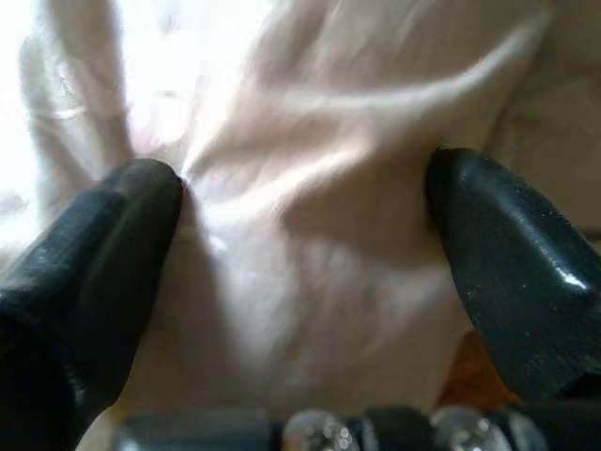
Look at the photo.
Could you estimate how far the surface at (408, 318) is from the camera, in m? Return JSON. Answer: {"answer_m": 0.092}
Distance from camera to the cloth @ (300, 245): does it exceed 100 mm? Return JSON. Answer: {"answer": false}
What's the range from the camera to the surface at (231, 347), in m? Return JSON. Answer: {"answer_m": 0.084}
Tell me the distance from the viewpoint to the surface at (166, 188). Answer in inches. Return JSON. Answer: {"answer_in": 3.3}
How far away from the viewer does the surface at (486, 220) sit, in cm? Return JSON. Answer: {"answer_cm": 7.4}
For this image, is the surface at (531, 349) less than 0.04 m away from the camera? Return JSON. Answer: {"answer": false}
